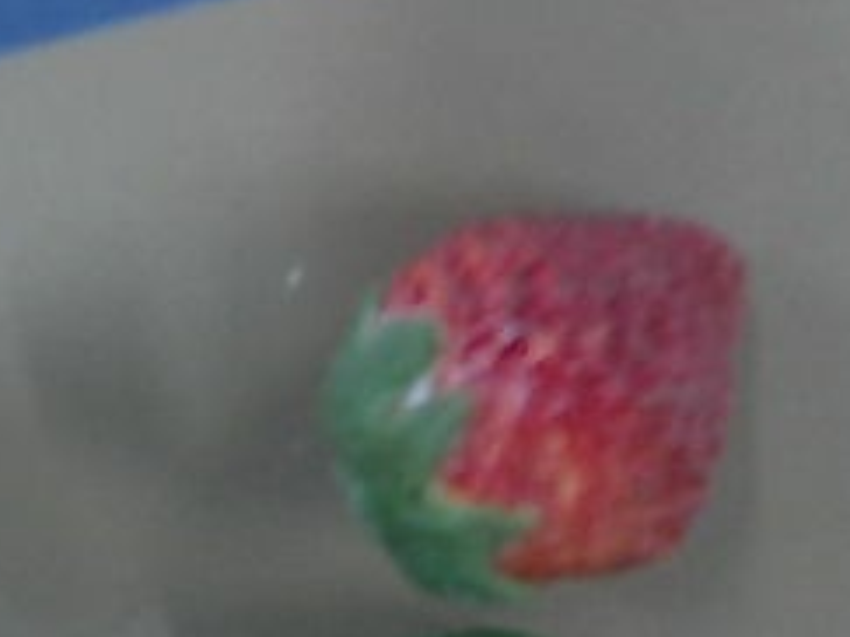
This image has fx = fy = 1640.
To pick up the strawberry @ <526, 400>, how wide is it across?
approximately 0.032 m
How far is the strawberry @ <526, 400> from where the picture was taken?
approximately 0.123 m
